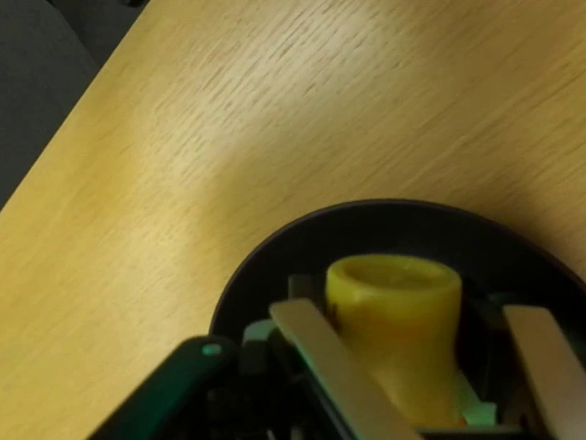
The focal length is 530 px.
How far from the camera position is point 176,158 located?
1.024ft

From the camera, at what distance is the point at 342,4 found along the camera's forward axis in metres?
0.255

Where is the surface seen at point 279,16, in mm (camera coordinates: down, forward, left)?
(-102, 270, 7)

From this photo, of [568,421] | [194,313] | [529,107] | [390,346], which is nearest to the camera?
[568,421]

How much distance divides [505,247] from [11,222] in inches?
13.61

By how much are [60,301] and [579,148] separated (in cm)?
33.7

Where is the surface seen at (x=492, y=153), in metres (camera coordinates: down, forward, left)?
(-0.030, 0.238, -0.089)

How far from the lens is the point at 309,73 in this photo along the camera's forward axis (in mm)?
268

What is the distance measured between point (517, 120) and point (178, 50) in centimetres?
18.3

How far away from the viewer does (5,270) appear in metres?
0.399

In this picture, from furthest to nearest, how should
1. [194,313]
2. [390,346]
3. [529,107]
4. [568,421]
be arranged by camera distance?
[194,313]
[529,107]
[390,346]
[568,421]

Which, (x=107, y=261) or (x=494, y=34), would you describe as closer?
(x=494, y=34)

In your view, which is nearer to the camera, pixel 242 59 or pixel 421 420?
pixel 421 420

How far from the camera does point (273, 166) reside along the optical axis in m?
0.285

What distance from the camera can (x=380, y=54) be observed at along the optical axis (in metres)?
0.251

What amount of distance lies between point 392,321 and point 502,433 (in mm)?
42

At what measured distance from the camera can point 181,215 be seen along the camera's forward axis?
318mm

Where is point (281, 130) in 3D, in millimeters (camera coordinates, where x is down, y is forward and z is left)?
(-47, 280, 6)

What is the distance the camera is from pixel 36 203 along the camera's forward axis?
37.1 centimetres

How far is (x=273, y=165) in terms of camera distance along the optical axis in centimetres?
28.5

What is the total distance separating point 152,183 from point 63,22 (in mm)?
269

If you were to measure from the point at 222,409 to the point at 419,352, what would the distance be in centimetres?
5.4

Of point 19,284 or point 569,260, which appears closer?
point 569,260
